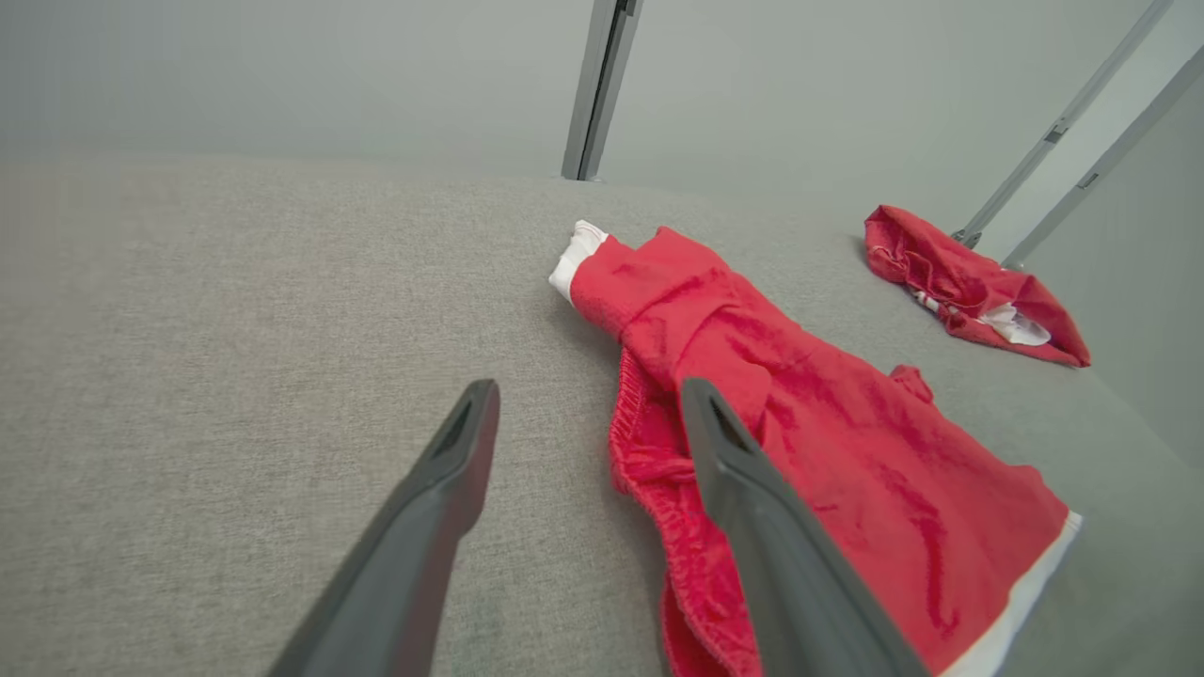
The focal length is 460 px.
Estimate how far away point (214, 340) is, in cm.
21.9
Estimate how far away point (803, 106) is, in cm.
77.6
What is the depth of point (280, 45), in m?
0.52
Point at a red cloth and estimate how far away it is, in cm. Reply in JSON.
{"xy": [922, 259], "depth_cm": 42.9}
